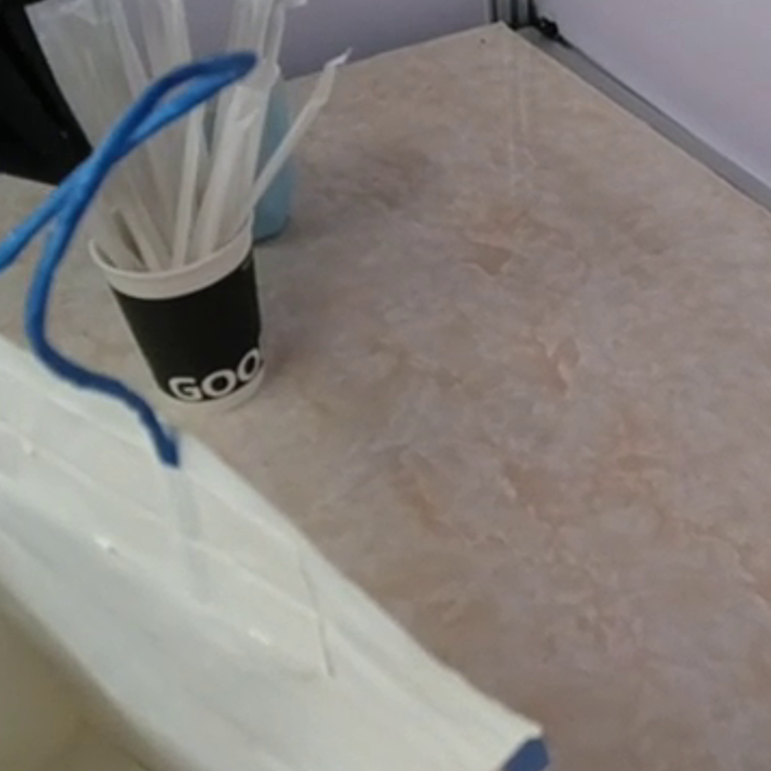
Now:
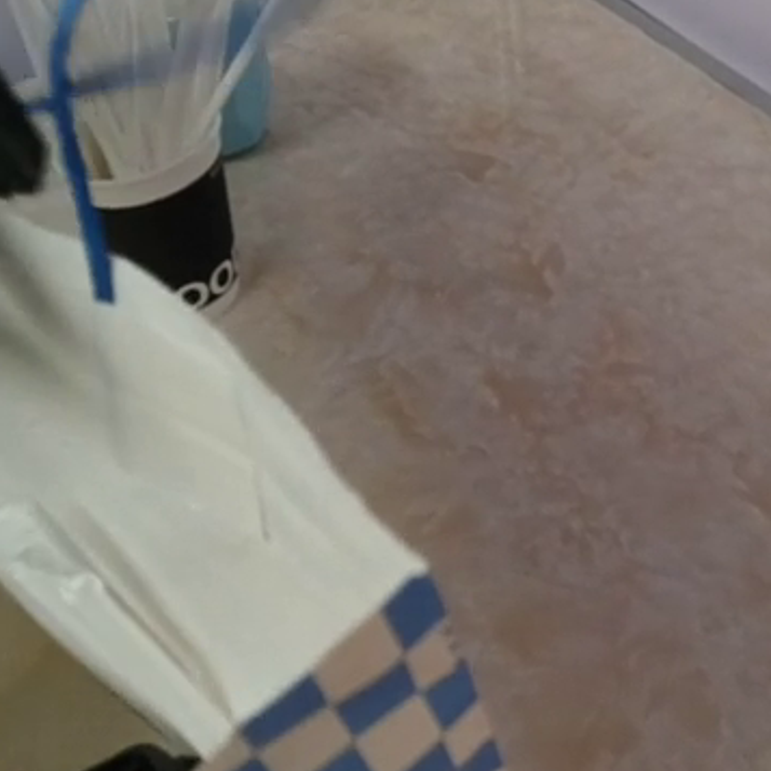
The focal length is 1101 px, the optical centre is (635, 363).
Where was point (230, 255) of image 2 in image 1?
[256, 344]
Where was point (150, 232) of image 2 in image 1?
[182, 321]
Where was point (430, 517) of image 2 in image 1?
[452, 604]
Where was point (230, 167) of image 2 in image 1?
[257, 256]
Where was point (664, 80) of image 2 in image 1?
[672, 176]
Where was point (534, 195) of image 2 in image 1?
[548, 289]
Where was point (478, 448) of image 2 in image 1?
[497, 537]
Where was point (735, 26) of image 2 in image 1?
[741, 123]
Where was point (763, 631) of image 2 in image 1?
[769, 718]
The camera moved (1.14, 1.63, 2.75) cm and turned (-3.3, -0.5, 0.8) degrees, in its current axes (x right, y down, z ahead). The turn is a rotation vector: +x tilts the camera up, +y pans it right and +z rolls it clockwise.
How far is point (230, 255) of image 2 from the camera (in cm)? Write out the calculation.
Match in image 1: (256, 344)
Lens distortion: too large to triangulate
Depth by eye ≈ 58.5 cm
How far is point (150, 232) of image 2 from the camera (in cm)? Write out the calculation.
Match in image 1: (182, 321)
Lens distortion: too large to triangulate
Depth by eye ≈ 53.0 cm
